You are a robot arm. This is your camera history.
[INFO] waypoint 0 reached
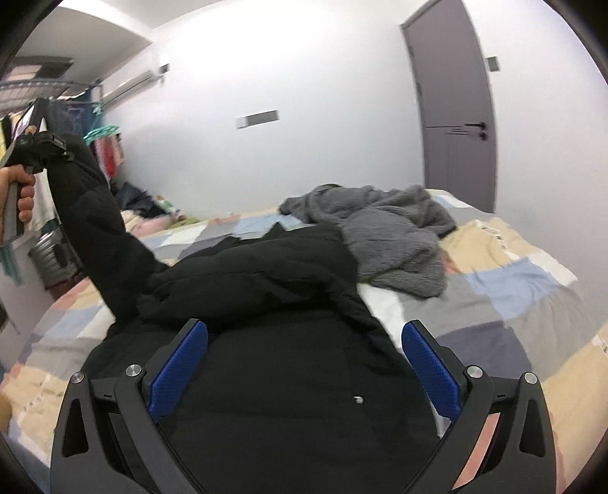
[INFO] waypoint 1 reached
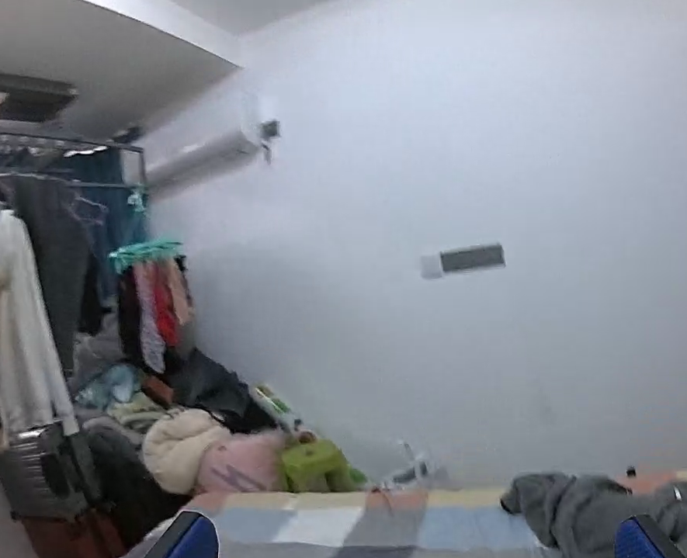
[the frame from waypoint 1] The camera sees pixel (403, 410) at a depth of 199 cm.
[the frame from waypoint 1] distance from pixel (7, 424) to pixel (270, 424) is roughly 117 cm
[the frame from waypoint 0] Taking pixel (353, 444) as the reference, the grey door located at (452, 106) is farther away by 95 cm.
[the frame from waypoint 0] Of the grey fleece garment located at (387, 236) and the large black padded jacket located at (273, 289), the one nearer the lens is the large black padded jacket.
